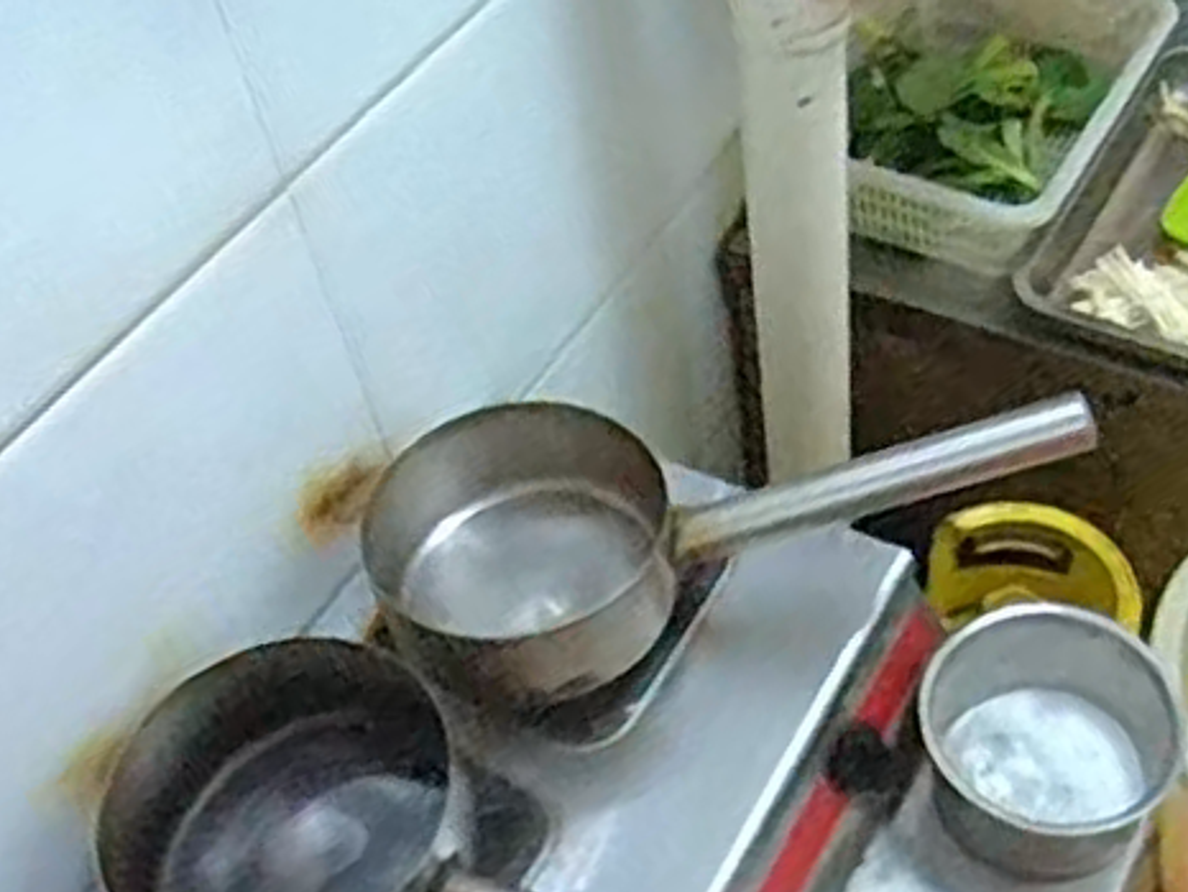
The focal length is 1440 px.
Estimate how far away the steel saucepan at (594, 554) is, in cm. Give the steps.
Endpoints: (460, 692), (1078, 394)
Physical span ≈ 40.8 cm
Apparent span = √((1078 − 460)² + (692 − 394)²) = 686 px
Distance = focal length × physical span / apparent span = 1440 × 40.8 / 686 = 85.6 cm
